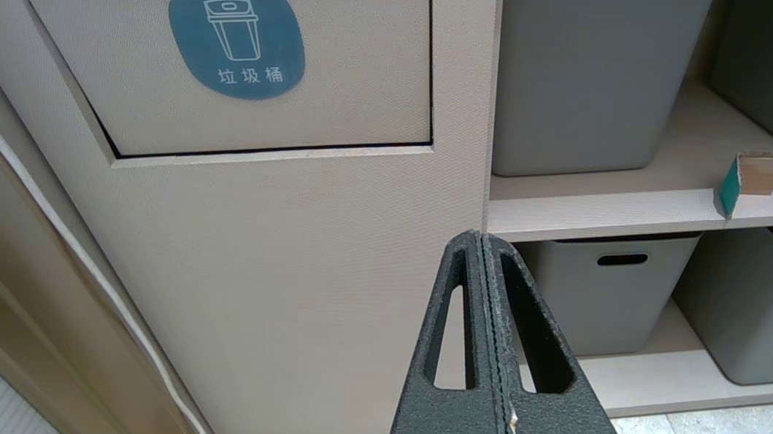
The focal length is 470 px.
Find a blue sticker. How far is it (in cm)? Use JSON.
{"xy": [238, 35], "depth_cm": 37.5}
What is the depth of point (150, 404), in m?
0.631
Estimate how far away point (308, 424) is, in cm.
75.5
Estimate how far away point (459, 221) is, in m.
0.510
